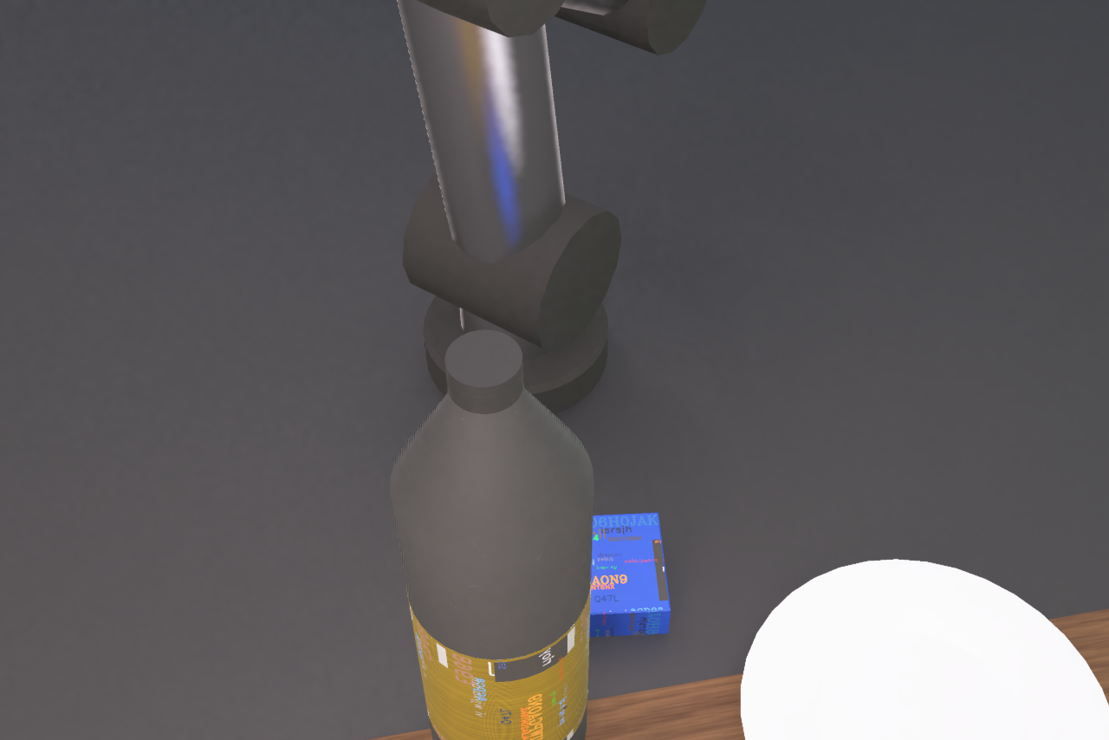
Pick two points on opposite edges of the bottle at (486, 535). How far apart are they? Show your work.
Real span ≈ 8.3 cm
Endpoints: (398, 535), (592, 535)
Span in the image = 592 - 398 = 194 px
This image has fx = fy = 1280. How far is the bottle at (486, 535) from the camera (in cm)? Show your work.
Depth = focal length · real span / span in the image = 1280 · 8.3 / 194 = 54.8 cm
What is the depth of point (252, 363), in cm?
91.0
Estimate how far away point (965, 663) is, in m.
0.745
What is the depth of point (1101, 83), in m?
1.125
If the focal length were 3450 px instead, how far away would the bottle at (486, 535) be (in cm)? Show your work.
Depth = focal length · real span / span in the image = 3450 · 8.3 / 194 = 147.6 cm
